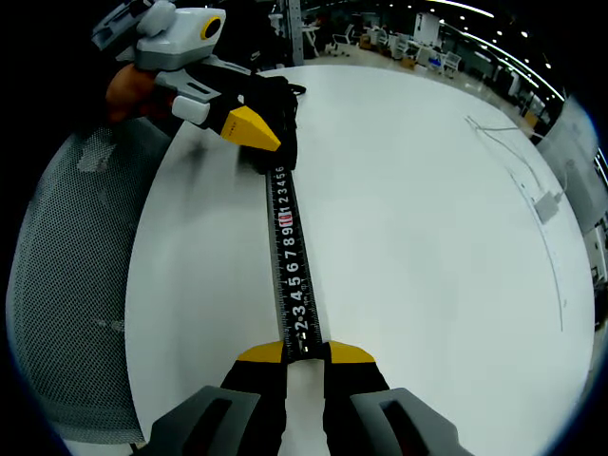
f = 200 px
Q1. The blade at x=288, y=256 or the spot at x=327, y=89, farther from camera?
A1. spot at x=327, y=89

Q2. In this picture, how far from the camera is the spot at x=310, y=121 (mm)? Leave out the unit.
A2. 221

Q3. Under 300mm from the camera, the spot at x=256, y=128?
A3. Yep

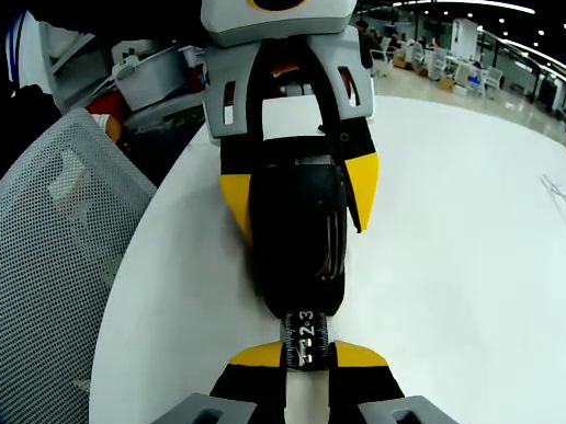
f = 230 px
Q4. The tape measure case at x=297, y=233 or the spot at x=480, y=194, farther from camera?
A4. spot at x=480, y=194

Q5. In this picture, how far from the camera is the blade at x=307, y=334 (mm)? Leave out the unit.
A5. 112

Q6. Under 120mm from the camera, the spot at x=217, y=161?
A6. Nope

